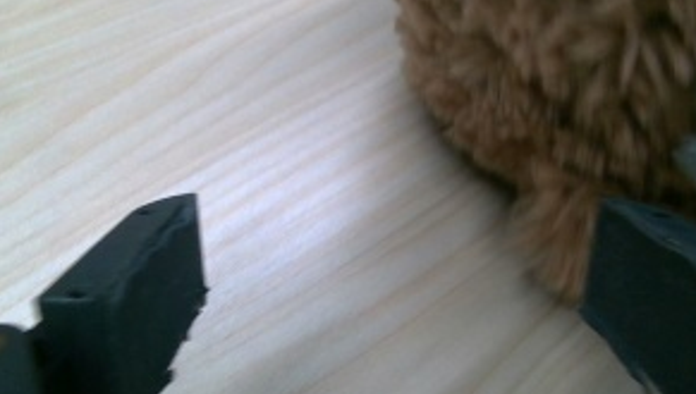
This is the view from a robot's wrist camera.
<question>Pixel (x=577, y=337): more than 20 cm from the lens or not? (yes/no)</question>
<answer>no</answer>
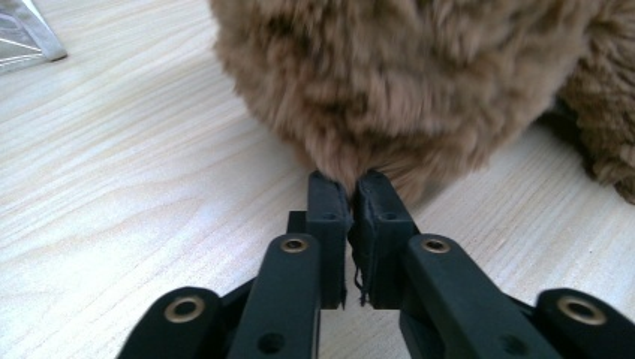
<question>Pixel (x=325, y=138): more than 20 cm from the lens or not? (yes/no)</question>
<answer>no</answer>
